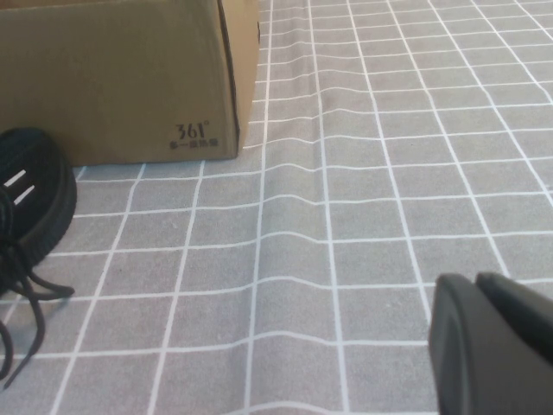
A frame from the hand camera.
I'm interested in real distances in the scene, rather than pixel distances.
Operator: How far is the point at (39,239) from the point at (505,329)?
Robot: 298 millimeters.
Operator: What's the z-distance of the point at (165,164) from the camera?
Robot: 406 millimeters.
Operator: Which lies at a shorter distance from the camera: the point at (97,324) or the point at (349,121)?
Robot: The point at (97,324).
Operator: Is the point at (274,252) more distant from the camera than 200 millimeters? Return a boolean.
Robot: True
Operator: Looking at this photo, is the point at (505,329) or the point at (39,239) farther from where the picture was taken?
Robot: The point at (39,239).
